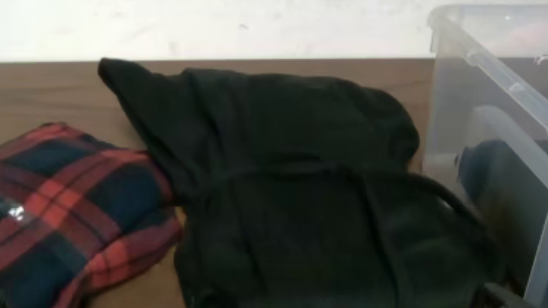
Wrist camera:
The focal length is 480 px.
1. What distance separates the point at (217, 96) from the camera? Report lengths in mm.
About 392 mm
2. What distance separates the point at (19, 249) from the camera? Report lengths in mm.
About 254 mm
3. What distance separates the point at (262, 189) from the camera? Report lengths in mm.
About 302 mm
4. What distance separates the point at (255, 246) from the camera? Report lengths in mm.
About 260 mm
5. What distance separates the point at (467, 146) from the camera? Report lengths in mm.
About 345 mm
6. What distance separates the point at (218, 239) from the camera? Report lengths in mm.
About 266 mm
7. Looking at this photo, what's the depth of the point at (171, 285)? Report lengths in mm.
About 306 mm
